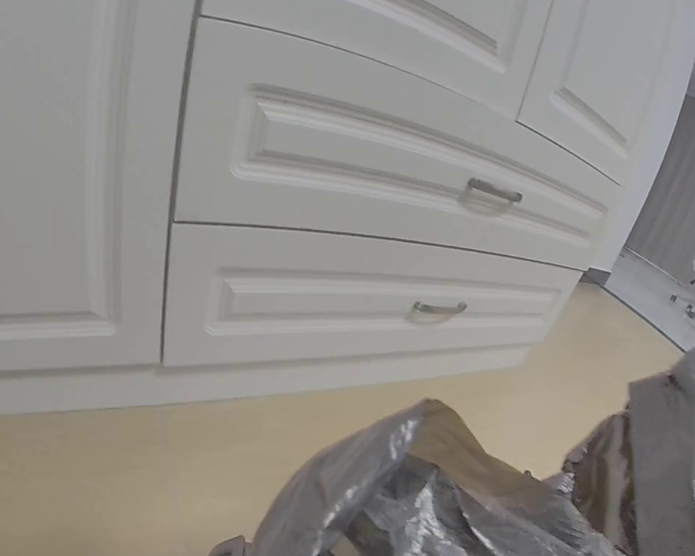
Could you estimate how far point (47, 60) is from the camera?
(1) 22.2 centimetres (2) 34.7 centimetres
-> 1
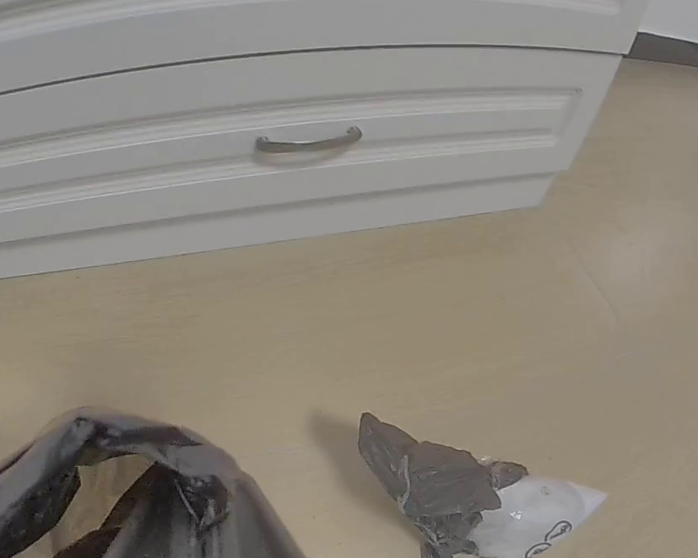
Could you estimate how far point (381, 313) is from the camera?
(1) 52.4 centimetres (2) 104.2 centimetres
-> 1
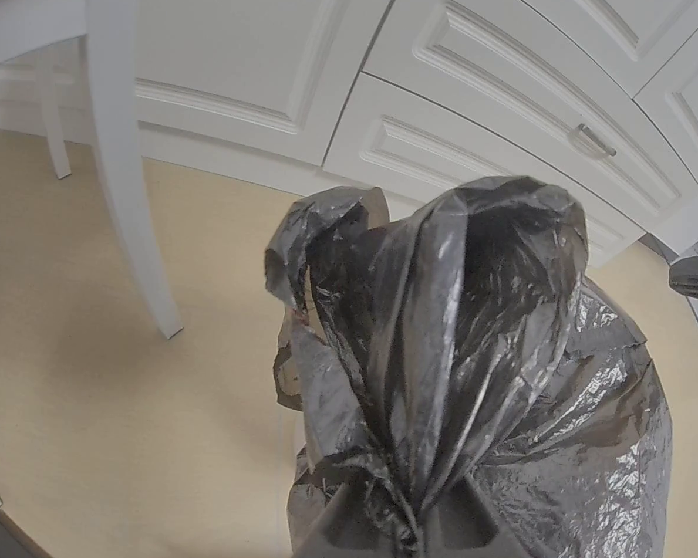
Could you estimate how far point (547, 77) is from the camera?
(1) 8.5 centimetres (2) 16.5 centimetres (3) 32.1 centimetres (4) 4.4 centimetres
-> 3
